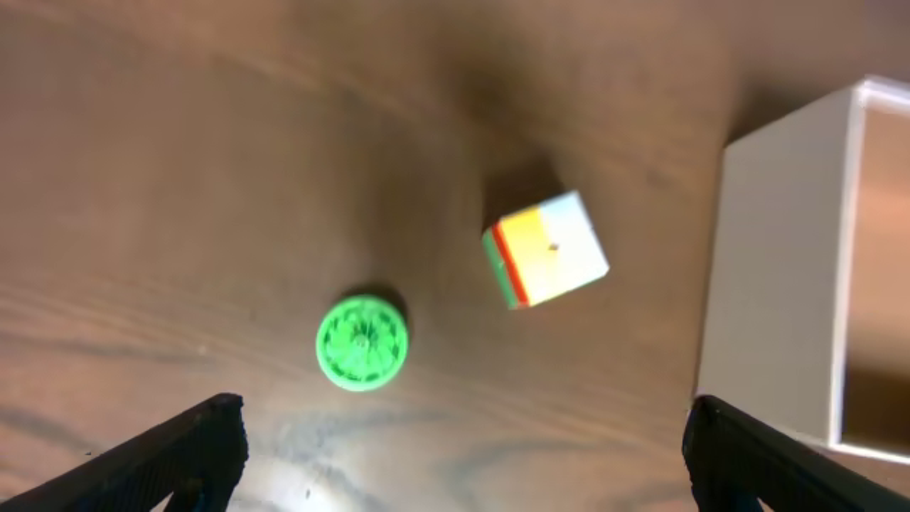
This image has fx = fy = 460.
Question: Which side of the multicoloured cube at [542, 246], right or left in the camera view, faces away from the green round toy?
Answer: right

Question: Which arrow key, left or right, moves a cursor on this image from the multicoloured cube at [542, 246] toward the green round toy?
Answer: left

Question: Which of the green round toy or the multicoloured cube at [542, 246] sits with a smaller gap to the image's upper border?
Answer: the multicoloured cube

